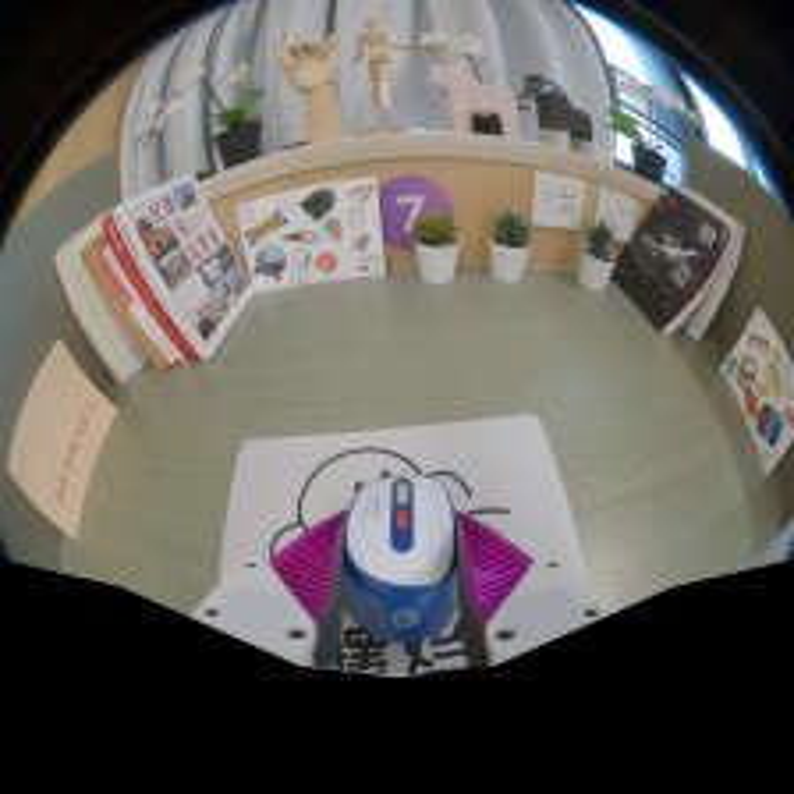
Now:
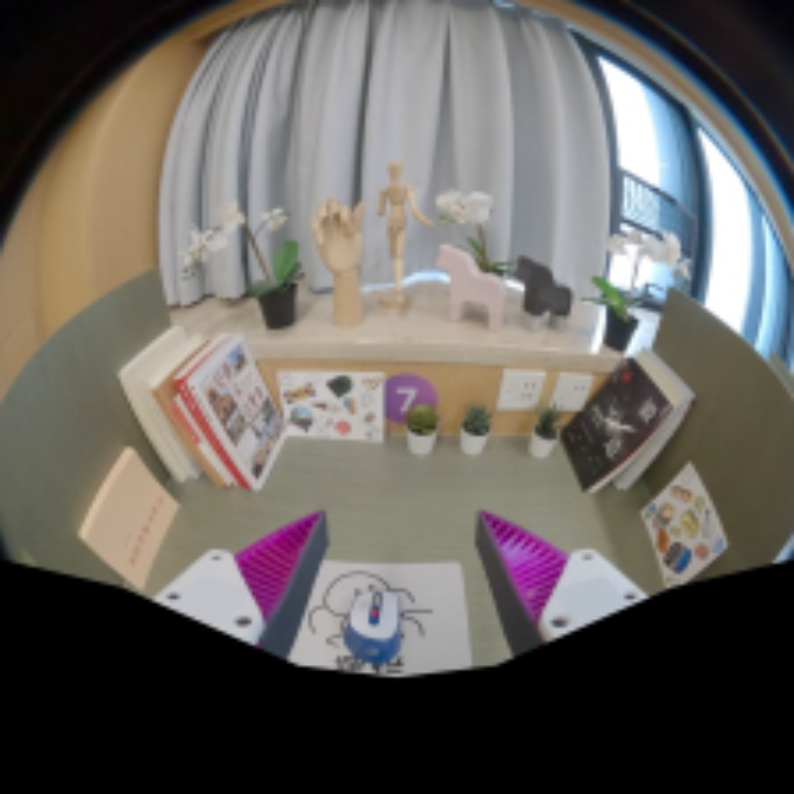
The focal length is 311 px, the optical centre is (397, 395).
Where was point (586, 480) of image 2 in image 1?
[658, 319]
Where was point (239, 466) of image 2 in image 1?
[180, 325]
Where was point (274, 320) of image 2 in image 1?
[233, 157]
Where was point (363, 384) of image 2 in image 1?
[350, 196]
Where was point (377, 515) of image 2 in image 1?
[385, 357]
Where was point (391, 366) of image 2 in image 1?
[386, 166]
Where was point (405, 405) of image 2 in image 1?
[410, 221]
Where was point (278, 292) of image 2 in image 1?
[238, 124]
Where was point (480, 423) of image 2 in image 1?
[516, 231]
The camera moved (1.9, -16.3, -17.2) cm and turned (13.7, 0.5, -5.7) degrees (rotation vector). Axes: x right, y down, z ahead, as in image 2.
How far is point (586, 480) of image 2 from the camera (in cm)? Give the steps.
Match in image 1: (658, 319)
Lens distortion: too large to triangulate
Estimated depth ≈ 51.2 cm
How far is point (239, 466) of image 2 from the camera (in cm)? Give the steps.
Match in image 1: (180, 325)
Lens distortion: too large to triangulate
Estimated depth ≈ 47.6 cm
